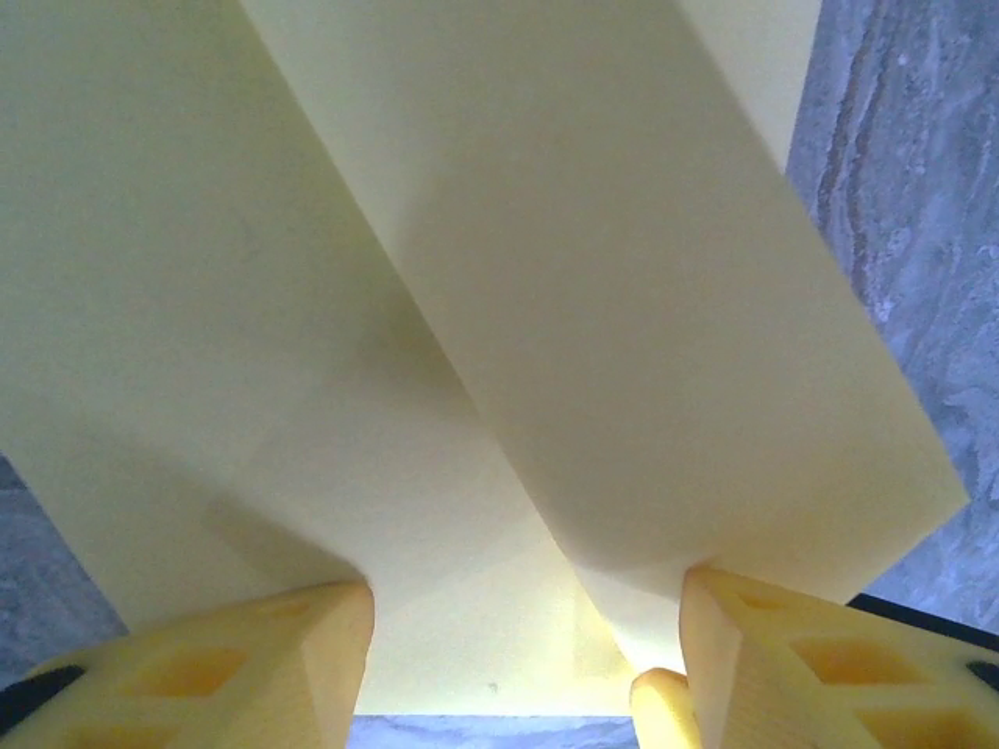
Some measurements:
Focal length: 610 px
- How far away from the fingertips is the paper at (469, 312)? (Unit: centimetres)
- 4.7 cm.
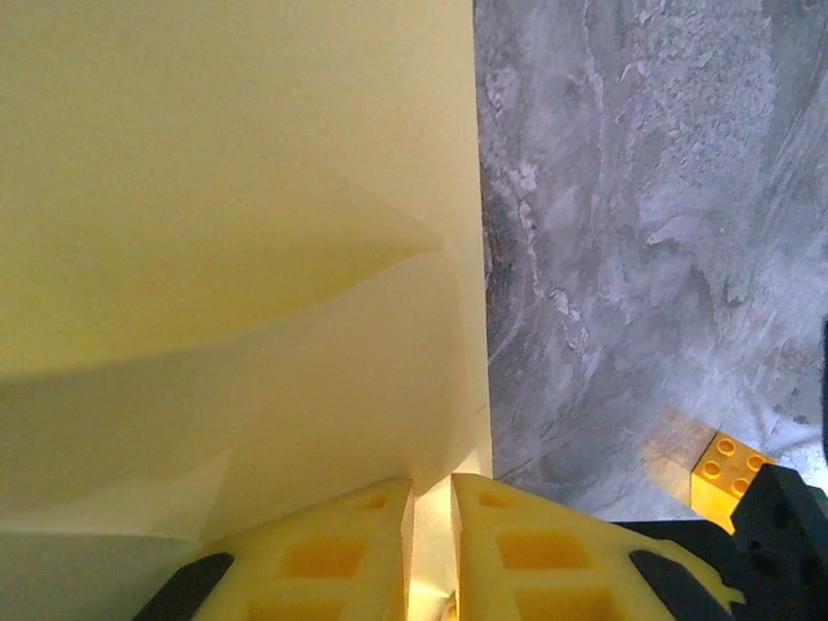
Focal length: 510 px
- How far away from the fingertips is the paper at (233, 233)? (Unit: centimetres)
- 6.2 cm.
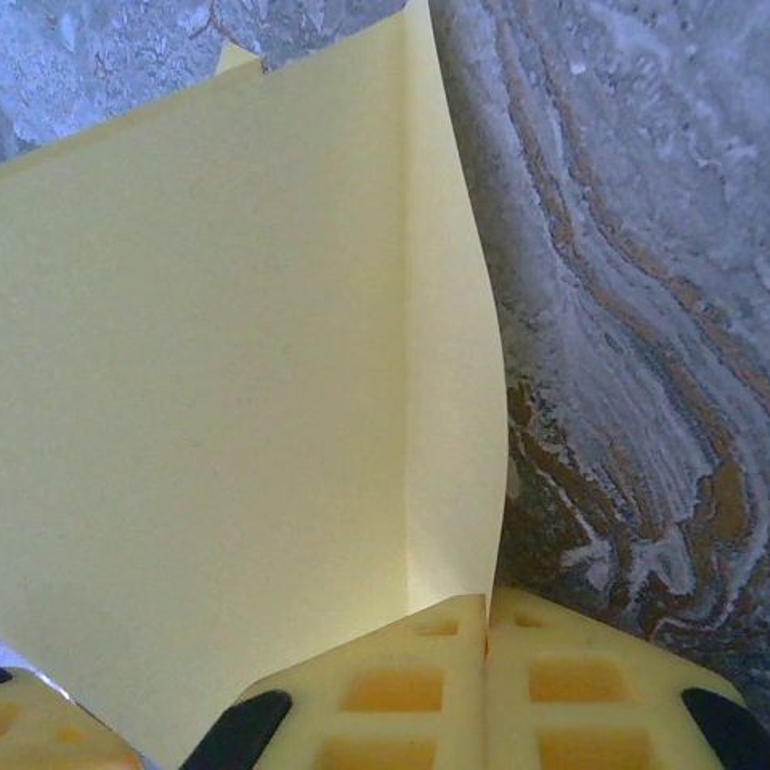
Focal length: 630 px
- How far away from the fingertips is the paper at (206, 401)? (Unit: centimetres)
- 5.7 cm.
